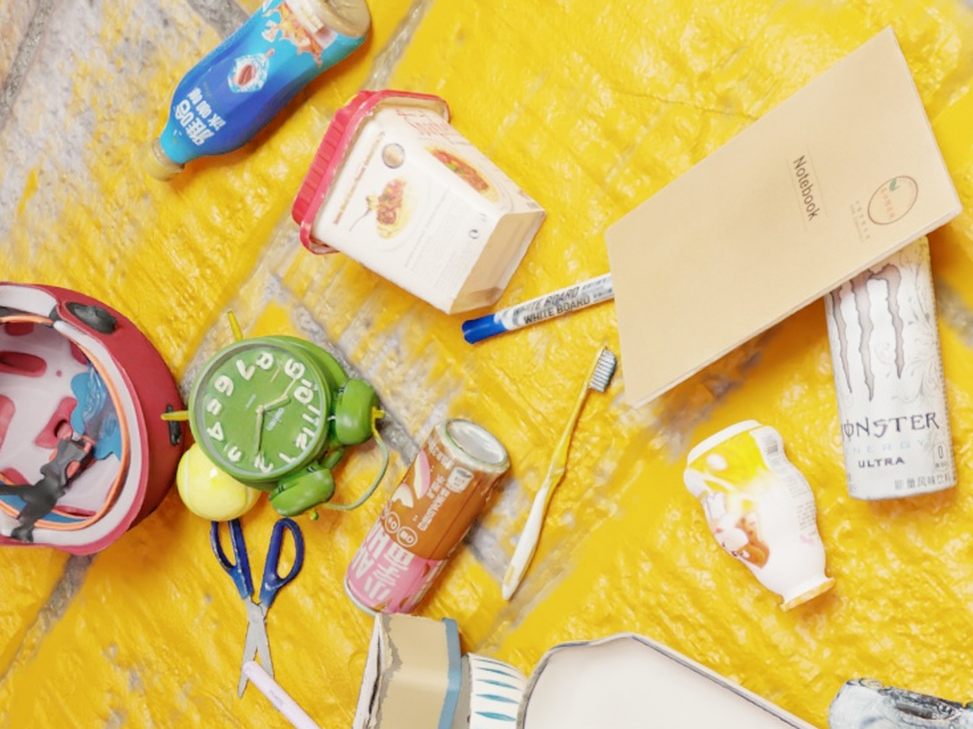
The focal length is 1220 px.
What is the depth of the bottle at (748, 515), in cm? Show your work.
Endpoints: (717, 432), (811, 599)
Actual size ≈ 11.1 cm
Size in the image = sqrt((811 - 717)^2 + (599 - 432)^2) = 192 px
Depth = focal length * actual size / size in the image = 1220 * 11.1 / 192 = 70.5 cm
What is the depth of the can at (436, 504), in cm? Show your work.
Endpoints: (484, 428), (366, 610)
Actual size ≈ 15.1 cm
Size in the image = sqrt((484 - 366)^2 + (610 - 428)^2) = 217 px
Depth = focal length * actual size / size in the image = 1220 * 15.1 / 217 = 84.9 cm
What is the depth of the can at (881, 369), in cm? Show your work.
Endpoints: (874, 266), (903, 496)
Actual size ≈ 12.6 cm
Size in the image = sqrt((903 - 874)^2 + (496 - 266)^2) = 232 px
Depth = focal length * actual size / size in the image = 1220 * 12.6 / 232 = 66.3 cm
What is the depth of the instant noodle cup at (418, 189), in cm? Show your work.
Endpoints: (319, 148), (529, 245)
Actual size ≈ 15.0 cm
Size in the image = sqrt((529 - 319)^2 + (245 - 148)^2) = 231 px
Depth = focal length * actual size / size in the image = 1220 * 15.0 / 231 = 79.2 cm
